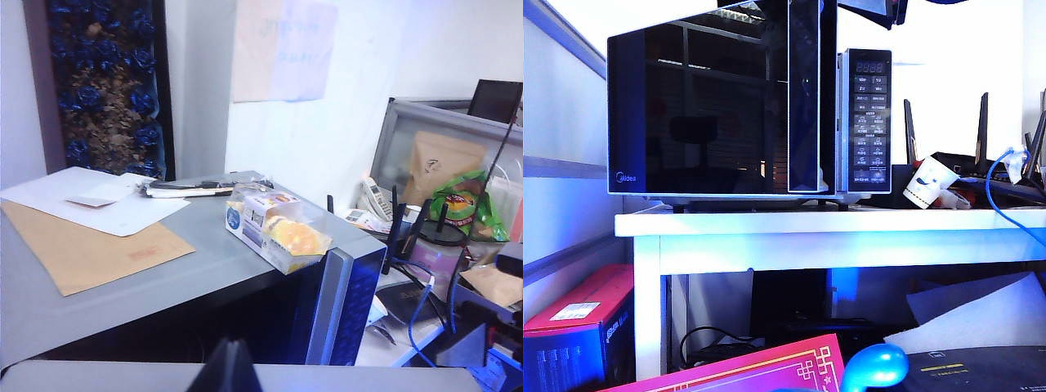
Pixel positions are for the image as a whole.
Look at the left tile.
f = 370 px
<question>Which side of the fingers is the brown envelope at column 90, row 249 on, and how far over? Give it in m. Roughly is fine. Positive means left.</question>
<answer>+0.19</answer>
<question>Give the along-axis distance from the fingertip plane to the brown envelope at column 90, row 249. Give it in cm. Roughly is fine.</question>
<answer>26</answer>
